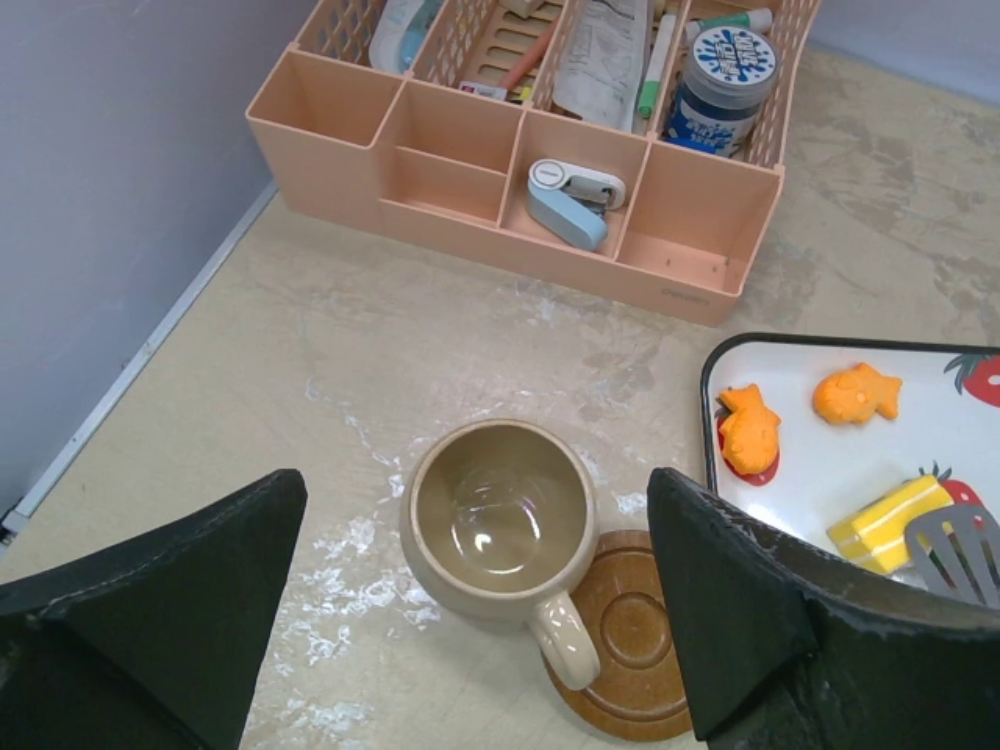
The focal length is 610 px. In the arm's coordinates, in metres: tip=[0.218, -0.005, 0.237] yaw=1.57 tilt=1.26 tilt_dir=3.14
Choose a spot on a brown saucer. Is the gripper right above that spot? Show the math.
Brown saucer: at (636, 702)
Spot straight below the gripper: (478, 583)
Gap right in the picture ≈ 0.085 m
Gap up in the picture ≈ -0.060 m
Picture right, in the arm's axes = (cos(yaw), sin(yaw)) = (cos(1.57), sin(1.57)) = (0.001, 1.000)
Picture up, in the arm's axes = (-sin(yaw), cos(yaw)) = (-1.000, 0.001)
Move = gap right · picture right + gap up · picture up = 0.085 · (0.001, 1.000) + (-0.060) · (-1.000, 0.001) = (0.060, 0.085) m
Goal = tip + move = (0.218, -0.005) + (0.060, 0.085) = (0.278, 0.080) m
Length of the move = √(0.060² + 0.085²) = 0.104 m
Lined up (within 0.02 m)? 0.104 ≥ 0.02, so no
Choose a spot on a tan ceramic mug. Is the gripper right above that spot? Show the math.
Tan ceramic mug: at (497, 524)
Spot straight below the gripper: (478, 583)
Gap right in the picture ≈ 0.010 m
Gap up in the picture ≈ 0.033 m
Picture right, in the arm's axes = (cos(yaw), sin(yaw)) = (cos(1.57), sin(1.57)) = (0.001, 1.000)
Picture up, in the arm's axes = (-sin(yaw), cos(yaw)) = (-1.000, 0.001)
Move = gap right · picture right + gap up · picture up = 0.010 · (0.001, 1.000) + 0.033 · (-1.000, 0.001) = (-0.033, 0.010) m
Goal = tip + move = (0.218, -0.005) + (-0.033, 0.010) = (0.185, 0.005) m
Length of the move = √((-0.033)² + 0.010²) = 0.034 m
Lined up (within 0.02 m)? 0.034 ≥ 0.02, so no
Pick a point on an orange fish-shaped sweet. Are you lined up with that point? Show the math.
Orange fish-shaped sweet: at (860, 391)
Spot straight below the gripper: (478, 583)
Gap right in the picture ≈ 0.242 m
Gap up in the picture ≈ 0.116 m
Picture right, in the arm's axes = (cos(yaw), sin(yaw)) = (cos(1.57), sin(1.57)) = (0.001, 1.000)
Picture up, in the arm's axes = (-sin(yaw), cos(yaw)) = (-1.000, 0.001)
Move = gap right · picture right + gap up · picture up = 0.242 · (0.001, 1.000) + 0.116 · (-1.000, 0.001) = (-0.116, 0.242) m
Goal = tip + move = (0.218, -0.005) + (-0.116, 0.242) = (0.102, 0.237) m
Length of the move = √((-0.116)² + 0.242²) = 0.268 m
Lined up (within 0.02 m)? 0.268 ≥ 0.02, so no
